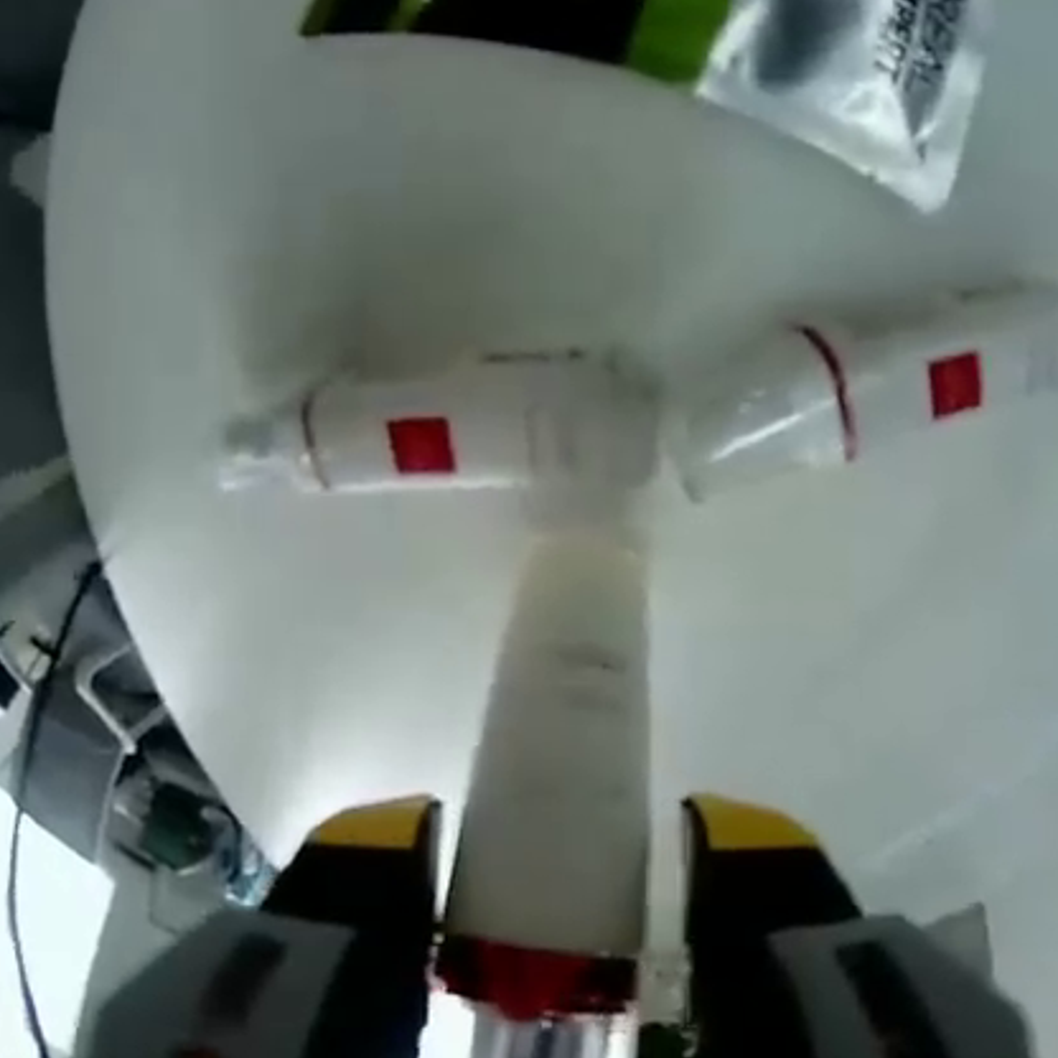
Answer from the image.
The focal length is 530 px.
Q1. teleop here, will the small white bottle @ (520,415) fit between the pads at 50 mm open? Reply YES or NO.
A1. YES

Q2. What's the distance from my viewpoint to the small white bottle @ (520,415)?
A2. around 113 mm

